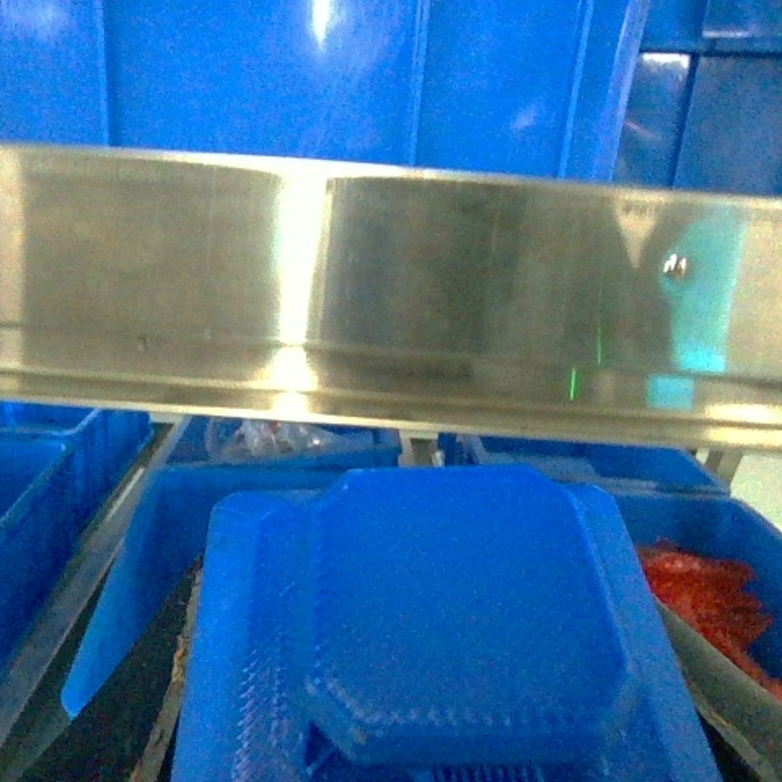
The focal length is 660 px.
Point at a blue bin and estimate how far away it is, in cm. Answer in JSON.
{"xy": [386, 618], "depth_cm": 6.4}
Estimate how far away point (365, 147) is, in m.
0.281
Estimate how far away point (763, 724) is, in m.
0.062
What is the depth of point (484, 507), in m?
0.073
